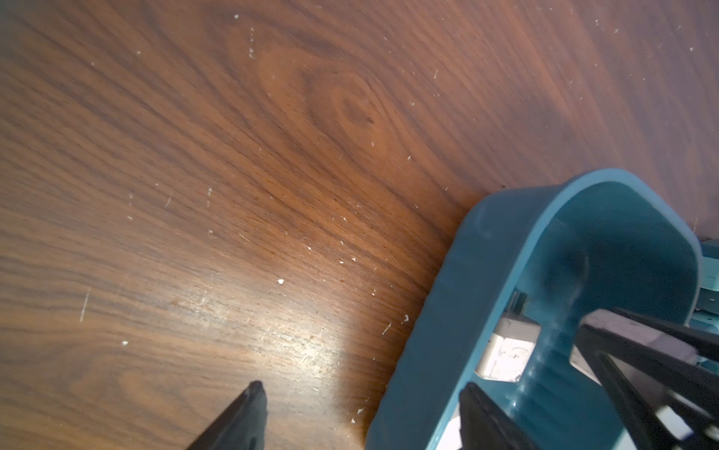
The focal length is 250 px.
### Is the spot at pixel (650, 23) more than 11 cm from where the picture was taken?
Yes.

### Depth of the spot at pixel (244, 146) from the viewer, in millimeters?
127 mm.

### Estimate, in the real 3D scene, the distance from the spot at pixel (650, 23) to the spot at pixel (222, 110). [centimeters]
31.6 cm.

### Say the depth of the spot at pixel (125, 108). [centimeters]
11.1 cm.

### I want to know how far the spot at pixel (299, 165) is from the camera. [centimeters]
13.7 cm.

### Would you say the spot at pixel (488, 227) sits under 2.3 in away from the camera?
No.

